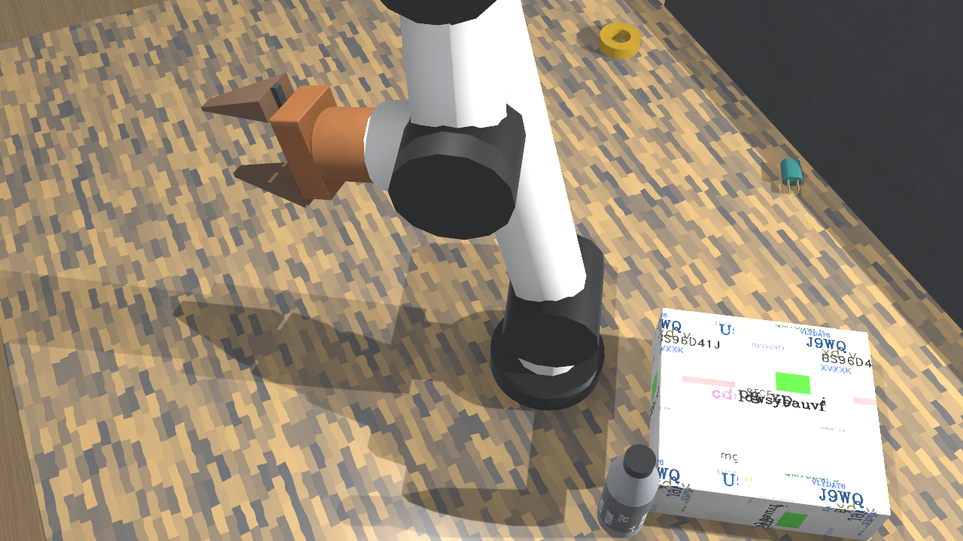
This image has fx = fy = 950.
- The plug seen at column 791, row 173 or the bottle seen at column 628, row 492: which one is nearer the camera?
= bottle
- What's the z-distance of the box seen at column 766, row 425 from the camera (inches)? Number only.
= 39.7
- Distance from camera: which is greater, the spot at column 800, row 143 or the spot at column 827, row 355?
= spot at column 800, row 143
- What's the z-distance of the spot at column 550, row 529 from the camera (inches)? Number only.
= 39.7
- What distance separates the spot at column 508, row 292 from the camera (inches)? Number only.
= 40.3
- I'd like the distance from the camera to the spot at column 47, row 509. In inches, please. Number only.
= 39.8
